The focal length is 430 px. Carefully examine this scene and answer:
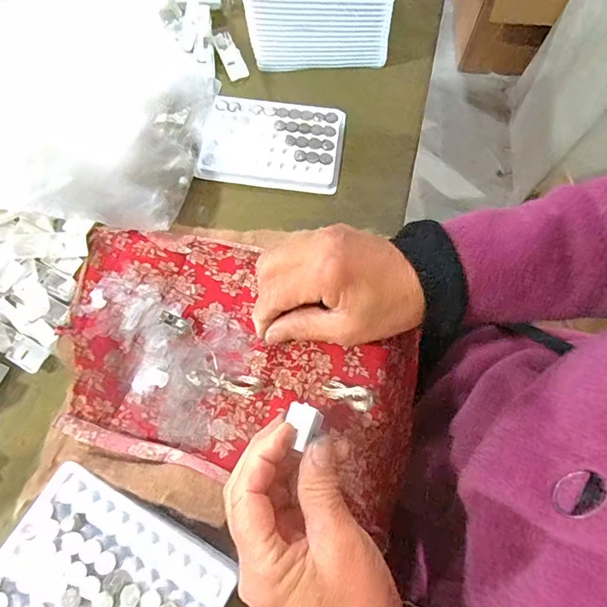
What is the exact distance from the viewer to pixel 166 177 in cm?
36.1

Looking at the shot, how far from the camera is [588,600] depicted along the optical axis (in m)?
0.20

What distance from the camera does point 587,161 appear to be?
3.316ft

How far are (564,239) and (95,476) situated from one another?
35.0 cm

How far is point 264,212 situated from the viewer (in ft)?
1.24

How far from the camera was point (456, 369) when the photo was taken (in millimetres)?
453

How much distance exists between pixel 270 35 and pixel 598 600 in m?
0.47

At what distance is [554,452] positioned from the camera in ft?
0.84

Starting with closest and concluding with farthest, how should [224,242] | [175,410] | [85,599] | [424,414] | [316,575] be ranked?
[316,575], [85,599], [175,410], [224,242], [424,414]

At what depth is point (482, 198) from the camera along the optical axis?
1.28m

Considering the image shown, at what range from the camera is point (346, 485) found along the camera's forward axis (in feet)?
0.96

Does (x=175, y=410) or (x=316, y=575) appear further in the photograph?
(x=175, y=410)

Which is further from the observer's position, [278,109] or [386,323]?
[278,109]

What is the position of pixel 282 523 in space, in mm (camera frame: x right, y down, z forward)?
(-13, 136, 264)

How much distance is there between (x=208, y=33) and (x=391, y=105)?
0.653 ft

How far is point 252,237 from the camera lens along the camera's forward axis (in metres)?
0.36

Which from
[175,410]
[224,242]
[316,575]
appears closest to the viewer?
[316,575]

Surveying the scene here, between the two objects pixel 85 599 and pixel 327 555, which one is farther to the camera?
pixel 85 599

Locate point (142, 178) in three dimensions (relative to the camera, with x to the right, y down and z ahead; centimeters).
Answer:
(-13.2, -10.2, 34.9)

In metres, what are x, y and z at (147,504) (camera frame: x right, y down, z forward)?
(-0.099, 0.128, 0.271)

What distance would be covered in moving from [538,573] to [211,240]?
306mm

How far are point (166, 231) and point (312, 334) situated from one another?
0.16 meters

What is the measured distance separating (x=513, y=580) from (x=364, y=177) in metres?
0.32
